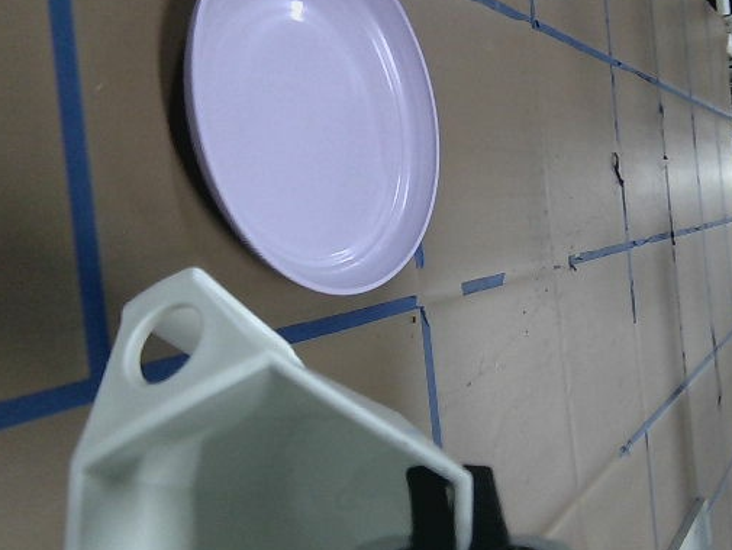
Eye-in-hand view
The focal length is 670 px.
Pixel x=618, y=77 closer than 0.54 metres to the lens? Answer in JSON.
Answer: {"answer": false}
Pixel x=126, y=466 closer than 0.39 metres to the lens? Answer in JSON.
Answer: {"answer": true}
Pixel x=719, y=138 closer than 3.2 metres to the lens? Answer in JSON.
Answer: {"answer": true}
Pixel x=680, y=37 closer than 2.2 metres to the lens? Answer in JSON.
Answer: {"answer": true}
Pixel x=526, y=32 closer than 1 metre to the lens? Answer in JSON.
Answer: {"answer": true}
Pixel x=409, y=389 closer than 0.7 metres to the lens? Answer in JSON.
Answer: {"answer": true}
